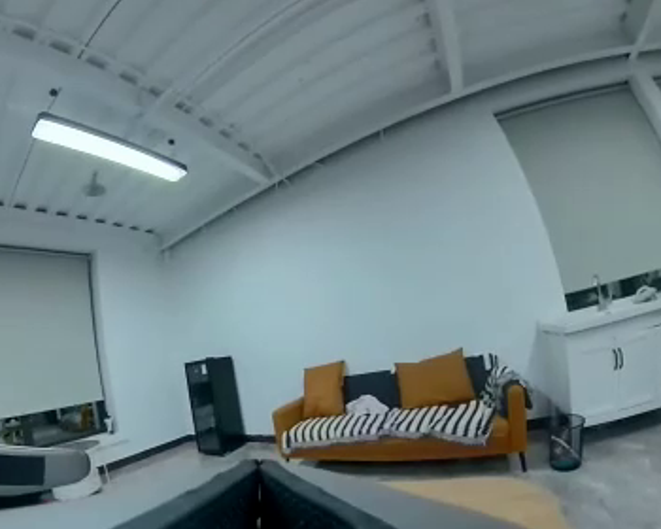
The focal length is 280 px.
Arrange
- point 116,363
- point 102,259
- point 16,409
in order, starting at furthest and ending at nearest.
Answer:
point 102,259 → point 116,363 → point 16,409

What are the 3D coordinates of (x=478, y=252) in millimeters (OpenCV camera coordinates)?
(1158, -121, 2231)

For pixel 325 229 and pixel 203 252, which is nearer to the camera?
pixel 325 229

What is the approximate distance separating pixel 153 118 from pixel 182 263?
2139mm

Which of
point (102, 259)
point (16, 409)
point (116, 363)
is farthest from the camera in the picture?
point (102, 259)

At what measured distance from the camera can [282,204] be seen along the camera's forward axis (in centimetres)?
298.4

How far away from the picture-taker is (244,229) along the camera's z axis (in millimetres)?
3112

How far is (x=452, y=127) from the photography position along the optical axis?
2.464m

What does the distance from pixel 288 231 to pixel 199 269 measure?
4.240 feet

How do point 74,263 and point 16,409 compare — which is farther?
point 74,263

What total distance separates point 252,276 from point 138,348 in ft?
5.339

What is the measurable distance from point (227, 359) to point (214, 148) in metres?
2.112

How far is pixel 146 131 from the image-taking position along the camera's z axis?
1919mm

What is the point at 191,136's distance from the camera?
6.566 feet

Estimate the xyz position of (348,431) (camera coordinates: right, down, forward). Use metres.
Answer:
(0.159, 1.094, 1.711)

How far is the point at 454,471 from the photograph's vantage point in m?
1.521

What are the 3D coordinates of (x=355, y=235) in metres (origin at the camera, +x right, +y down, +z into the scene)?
(0.229, -0.263, 2.630)

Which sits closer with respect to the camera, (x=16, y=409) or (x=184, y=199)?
(x=16, y=409)

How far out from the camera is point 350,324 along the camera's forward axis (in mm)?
2505

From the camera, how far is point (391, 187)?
2.585m

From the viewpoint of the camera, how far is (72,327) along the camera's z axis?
2227 mm

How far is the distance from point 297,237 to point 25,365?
10.004 feet

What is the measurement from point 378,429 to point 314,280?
1.463 m
